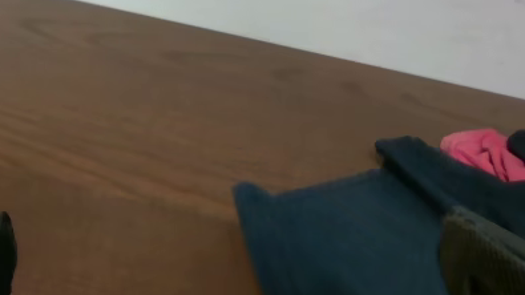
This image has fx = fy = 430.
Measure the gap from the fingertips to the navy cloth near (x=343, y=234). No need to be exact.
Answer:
approximately 26cm
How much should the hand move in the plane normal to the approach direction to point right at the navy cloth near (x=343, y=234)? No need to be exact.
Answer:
right 9cm, then down 16cm
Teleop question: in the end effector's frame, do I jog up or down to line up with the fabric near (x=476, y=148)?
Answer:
down
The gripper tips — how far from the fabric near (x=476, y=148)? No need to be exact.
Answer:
approximately 44cm
